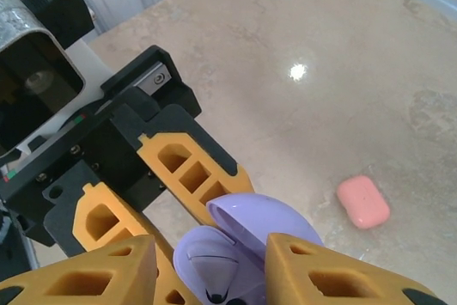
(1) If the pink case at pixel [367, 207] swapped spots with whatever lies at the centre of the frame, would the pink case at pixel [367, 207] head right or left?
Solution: Left.
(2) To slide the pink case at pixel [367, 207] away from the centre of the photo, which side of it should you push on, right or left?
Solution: Left.
